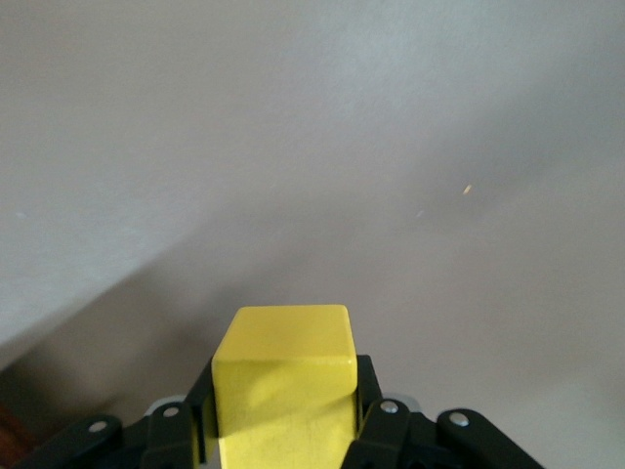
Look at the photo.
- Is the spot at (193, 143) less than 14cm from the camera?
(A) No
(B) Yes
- A
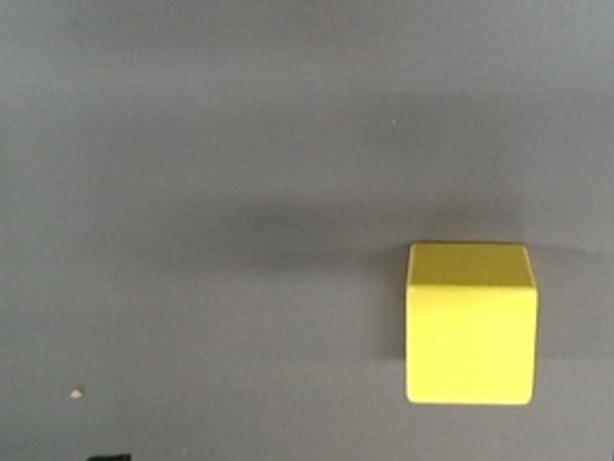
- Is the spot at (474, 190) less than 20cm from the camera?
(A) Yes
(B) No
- B
